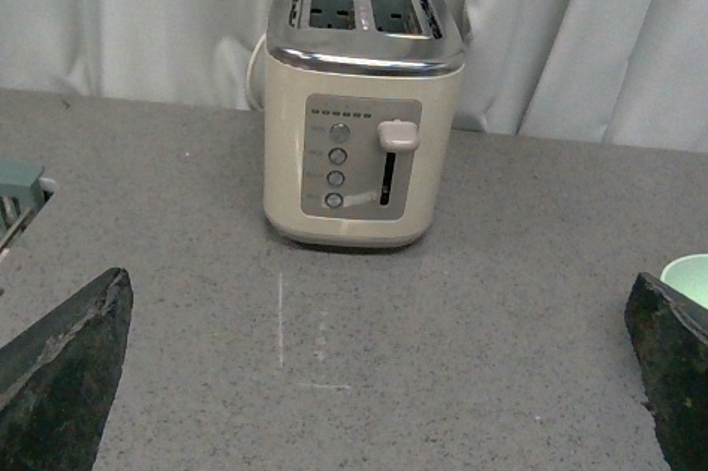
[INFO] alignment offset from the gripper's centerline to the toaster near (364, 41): 2 centimetres to the right and 6 centimetres down.
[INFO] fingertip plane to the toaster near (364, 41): 35 centimetres.
